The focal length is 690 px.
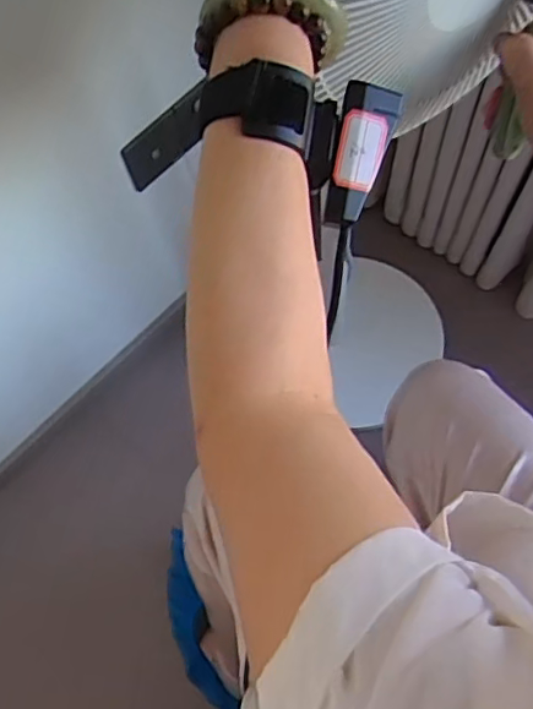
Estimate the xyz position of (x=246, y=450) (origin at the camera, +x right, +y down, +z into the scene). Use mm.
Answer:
(-8, 38, 270)

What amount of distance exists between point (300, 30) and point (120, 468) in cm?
99.8

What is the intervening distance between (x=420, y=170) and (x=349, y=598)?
1.066 meters

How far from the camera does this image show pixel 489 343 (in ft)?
3.985

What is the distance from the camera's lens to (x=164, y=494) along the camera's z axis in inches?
49.22

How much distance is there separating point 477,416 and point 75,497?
78.6 centimetres

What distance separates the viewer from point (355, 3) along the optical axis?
1.345ft

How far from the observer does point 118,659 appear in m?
1.289

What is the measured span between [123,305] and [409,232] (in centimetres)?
56.1

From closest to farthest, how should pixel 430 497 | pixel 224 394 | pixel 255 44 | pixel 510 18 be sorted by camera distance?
pixel 224 394 < pixel 255 44 < pixel 510 18 < pixel 430 497

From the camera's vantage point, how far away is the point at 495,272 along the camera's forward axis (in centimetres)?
122.2

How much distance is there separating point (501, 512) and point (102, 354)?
0.733 meters

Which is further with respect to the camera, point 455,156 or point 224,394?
point 455,156

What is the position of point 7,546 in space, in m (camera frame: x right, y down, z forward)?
(-0.455, 0.338, 1.195)

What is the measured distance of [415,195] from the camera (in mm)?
1221

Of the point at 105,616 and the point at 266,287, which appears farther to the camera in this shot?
the point at 105,616

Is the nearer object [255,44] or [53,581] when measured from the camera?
[255,44]

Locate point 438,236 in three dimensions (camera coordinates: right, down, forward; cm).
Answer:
(30.9, -21.2, 124.7)

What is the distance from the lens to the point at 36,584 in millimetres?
1231

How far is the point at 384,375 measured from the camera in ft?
3.886

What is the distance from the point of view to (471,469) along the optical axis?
0.641 meters

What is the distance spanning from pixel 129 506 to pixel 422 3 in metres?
1.002

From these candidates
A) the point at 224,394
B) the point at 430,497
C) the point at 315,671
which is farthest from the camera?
the point at 430,497
